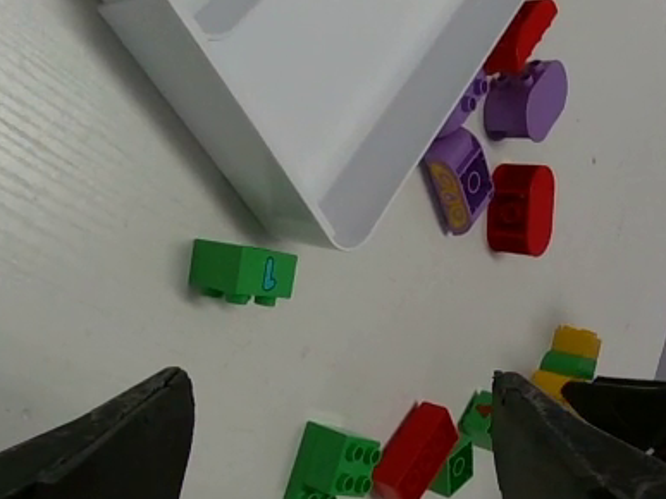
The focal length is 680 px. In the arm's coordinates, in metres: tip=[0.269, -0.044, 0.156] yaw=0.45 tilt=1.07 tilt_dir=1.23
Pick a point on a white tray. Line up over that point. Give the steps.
White tray: pixel (314, 26)
Going straight down, the gripper lands at: (24, 302)
Error right in the picture ≈ 0.142 m
Error up in the picture ≈ 0.109 m
Picture right, in the arm's axes = (cos(yaw), sin(yaw)) = (cos(0.45), sin(0.45)) = (0.900, 0.435)
Picture up, in the arm's axes = (-sin(yaw), cos(yaw)) = (-0.435, 0.900)
Move = error right × picture right + error up × picture up = 0.142 × (0.900, 0.435) + 0.109 × (-0.435, 0.900) = (0.080, 0.160) m
Goal = tip + move = (0.269, -0.044) + (0.080, 0.160) = (0.349, 0.116) m
Length of the move = √(0.080² + 0.160²) = 0.179 m
Lined up before the move (within 0.02 m)? 0.179 ≥ 0.02, so no
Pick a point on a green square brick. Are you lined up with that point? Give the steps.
Green square brick: pixel (455, 474)
Going straight down, the gripper lands at: (24, 302)
Error right in the picture ≈ 0.262 m
Error up in the picture ≈ -0.160 m
Picture right, in the arm's axes = (cos(yaw), sin(yaw)) = (cos(0.45), sin(0.45)) = (0.900, 0.435)
Picture up, in the arm's axes = (-sin(yaw), cos(yaw)) = (-0.435, 0.900)
Move = error right × picture right + error up × picture up = 0.262 × (0.900, 0.435) + (-0.160) × (-0.435, 0.900) = (0.305, -0.030) m
Goal = tip + move = (0.269, -0.044) + (0.305, -0.030) = (0.574, -0.074) m
Length of the move = √(0.305² + (-0.030)²) = 0.306 m
Lined up (within 0.02 m)? 0.306 ≥ 0.02, so no
